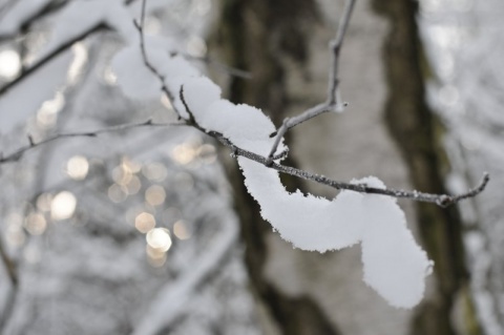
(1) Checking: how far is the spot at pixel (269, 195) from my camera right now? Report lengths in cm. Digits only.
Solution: 51.5
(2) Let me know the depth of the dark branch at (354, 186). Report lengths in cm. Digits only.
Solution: 48.3
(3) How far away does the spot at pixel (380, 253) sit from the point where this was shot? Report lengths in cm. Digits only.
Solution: 49.1
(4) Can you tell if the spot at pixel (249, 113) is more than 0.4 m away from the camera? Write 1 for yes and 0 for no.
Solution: 1
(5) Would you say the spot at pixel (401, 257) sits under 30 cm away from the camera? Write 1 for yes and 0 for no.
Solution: 0
